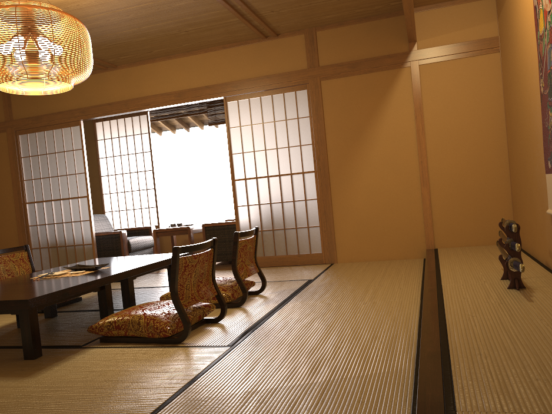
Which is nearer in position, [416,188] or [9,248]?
[9,248]

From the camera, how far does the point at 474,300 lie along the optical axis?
113 inches

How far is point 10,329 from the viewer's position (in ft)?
12.2

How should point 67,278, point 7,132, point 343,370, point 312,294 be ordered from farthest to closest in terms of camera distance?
point 7,132, point 312,294, point 67,278, point 343,370

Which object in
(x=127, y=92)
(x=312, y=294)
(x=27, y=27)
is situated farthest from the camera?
(x=127, y=92)

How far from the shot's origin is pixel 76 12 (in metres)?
4.47

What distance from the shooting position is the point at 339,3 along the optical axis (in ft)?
16.0

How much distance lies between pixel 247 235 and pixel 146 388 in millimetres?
1781

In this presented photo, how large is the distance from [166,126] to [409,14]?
5.95 m

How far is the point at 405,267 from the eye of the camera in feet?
15.9

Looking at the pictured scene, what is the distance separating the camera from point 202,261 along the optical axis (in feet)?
10.2

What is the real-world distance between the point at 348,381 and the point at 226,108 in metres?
4.27

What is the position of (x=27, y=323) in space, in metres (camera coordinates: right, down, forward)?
(-1.37, 0.64, 2.85)

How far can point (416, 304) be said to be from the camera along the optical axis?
3307mm

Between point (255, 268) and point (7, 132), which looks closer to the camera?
point (255, 268)

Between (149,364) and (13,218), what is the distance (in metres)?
5.06

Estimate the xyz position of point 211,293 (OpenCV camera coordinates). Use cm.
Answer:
(-40, 53, 321)

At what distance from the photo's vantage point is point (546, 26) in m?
3.13

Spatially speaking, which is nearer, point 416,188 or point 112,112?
point 416,188

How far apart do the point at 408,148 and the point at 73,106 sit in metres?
4.04

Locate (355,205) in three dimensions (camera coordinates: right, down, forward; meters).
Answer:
(0.83, -0.01, 5.49)

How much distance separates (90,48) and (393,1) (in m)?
2.87

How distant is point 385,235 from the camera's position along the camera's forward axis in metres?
5.42
